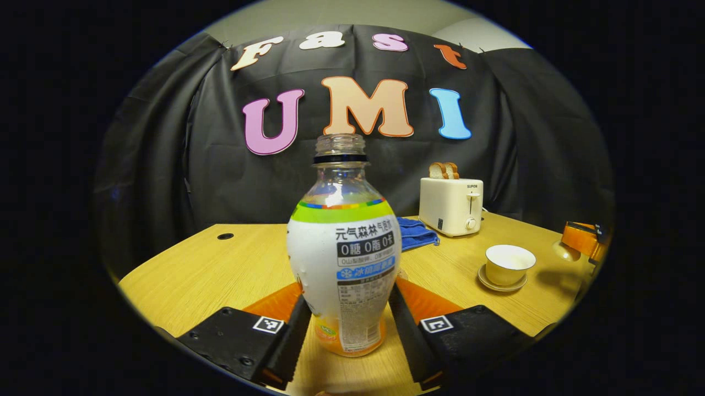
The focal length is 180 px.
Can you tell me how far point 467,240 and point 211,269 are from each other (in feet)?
2.128

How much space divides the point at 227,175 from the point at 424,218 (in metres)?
0.906

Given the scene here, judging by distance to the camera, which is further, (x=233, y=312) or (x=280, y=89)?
(x=280, y=89)

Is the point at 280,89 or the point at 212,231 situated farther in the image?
the point at 280,89

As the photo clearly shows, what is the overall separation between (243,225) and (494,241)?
2.915 feet

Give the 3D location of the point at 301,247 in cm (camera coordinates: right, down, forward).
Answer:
(-2.6, 2.7, 8.4)

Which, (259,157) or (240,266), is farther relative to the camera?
(259,157)

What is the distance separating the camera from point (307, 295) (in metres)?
0.094

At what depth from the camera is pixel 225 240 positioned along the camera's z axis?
44.7cm

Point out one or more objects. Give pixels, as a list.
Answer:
- uncapped water bottle (341,247)
- open white teacup (509,263)

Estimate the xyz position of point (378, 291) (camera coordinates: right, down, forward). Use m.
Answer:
(0.016, 0.061, 0.091)

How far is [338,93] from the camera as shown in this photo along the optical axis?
0.661 meters

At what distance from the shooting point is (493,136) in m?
0.673

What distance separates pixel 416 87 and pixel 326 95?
1.483 ft

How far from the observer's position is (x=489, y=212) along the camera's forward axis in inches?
27.09

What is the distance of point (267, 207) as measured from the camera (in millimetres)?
758

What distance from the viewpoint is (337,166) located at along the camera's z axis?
0.308ft

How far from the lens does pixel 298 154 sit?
0.718 meters
